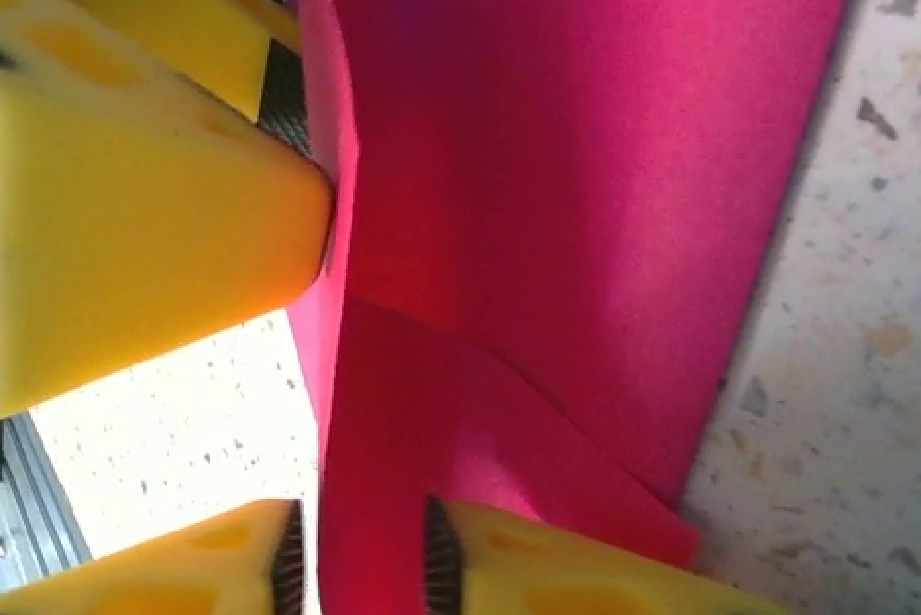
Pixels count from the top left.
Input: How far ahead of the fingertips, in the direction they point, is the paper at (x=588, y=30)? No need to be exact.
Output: 2 centimeters
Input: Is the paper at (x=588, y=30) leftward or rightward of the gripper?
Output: Right
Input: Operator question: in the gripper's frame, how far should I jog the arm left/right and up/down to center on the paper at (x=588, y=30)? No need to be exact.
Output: Right: 3 centimeters; up: 6 centimeters
